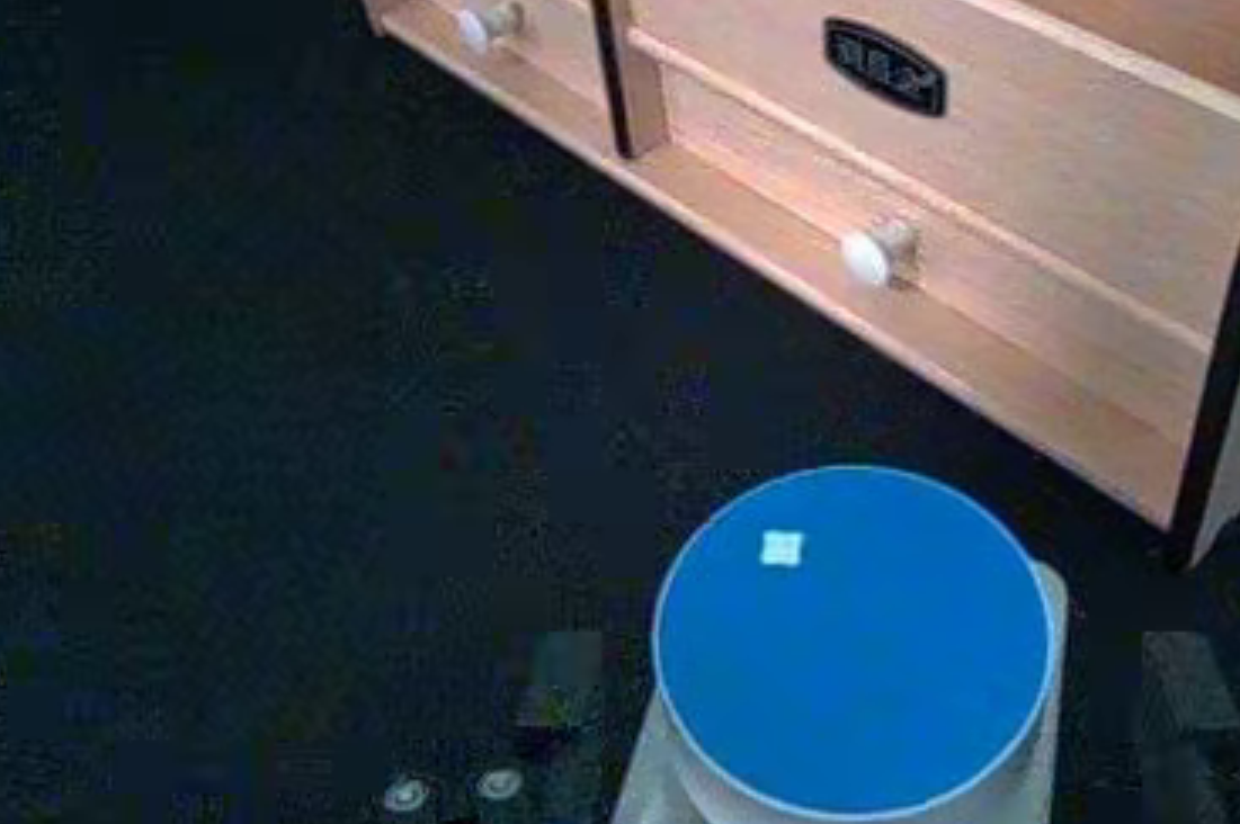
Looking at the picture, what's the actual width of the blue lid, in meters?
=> 0.051
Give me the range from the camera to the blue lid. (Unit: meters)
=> 0.174
